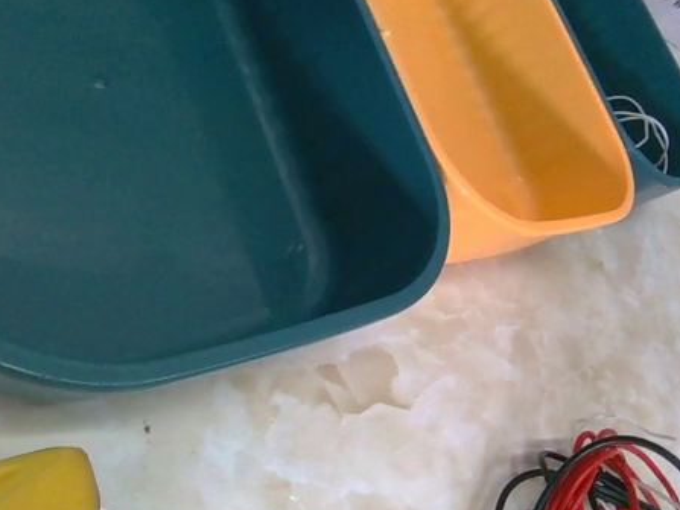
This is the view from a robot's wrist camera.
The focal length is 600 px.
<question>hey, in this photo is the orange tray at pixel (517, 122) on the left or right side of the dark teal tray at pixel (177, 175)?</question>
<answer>right</answer>
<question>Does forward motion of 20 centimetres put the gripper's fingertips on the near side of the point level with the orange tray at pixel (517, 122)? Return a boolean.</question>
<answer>true</answer>
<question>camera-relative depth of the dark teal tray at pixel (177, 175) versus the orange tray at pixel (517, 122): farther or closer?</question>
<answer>closer</answer>
